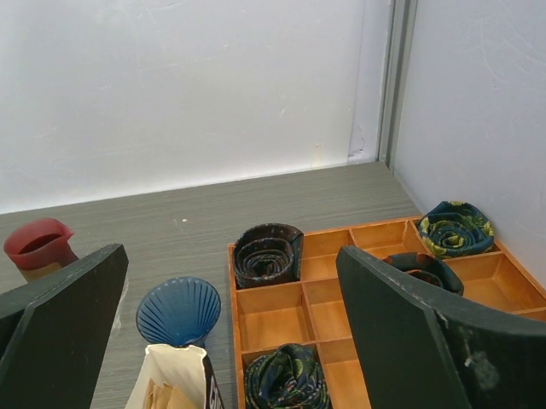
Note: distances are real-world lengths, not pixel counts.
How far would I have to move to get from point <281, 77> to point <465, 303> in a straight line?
628 millimetres
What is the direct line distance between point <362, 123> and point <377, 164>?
87 millimetres
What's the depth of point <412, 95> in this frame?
655 millimetres
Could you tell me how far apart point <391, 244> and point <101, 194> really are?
570 millimetres
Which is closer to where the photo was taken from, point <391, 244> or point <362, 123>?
Point <391, 244>
